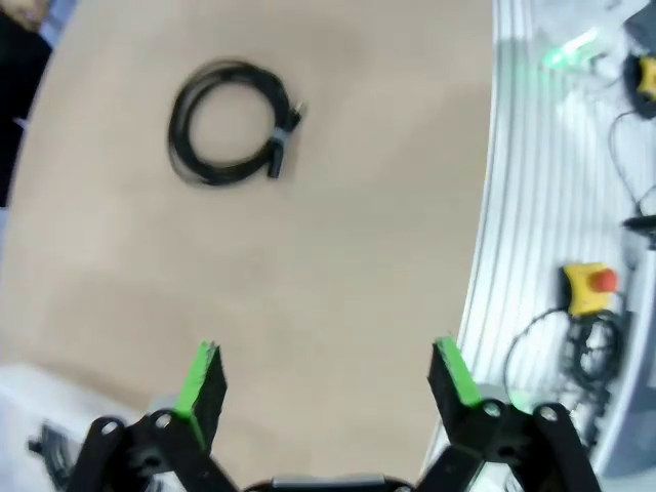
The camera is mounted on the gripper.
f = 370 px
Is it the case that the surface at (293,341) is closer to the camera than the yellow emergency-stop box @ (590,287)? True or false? true
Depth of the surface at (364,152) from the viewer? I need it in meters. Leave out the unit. 0.389
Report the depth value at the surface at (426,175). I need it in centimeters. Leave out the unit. 39.3
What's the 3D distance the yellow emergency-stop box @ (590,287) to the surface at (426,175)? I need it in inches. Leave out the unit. 14.0
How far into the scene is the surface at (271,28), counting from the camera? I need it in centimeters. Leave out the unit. 38.4
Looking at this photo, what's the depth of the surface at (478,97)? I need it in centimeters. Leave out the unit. 39.7
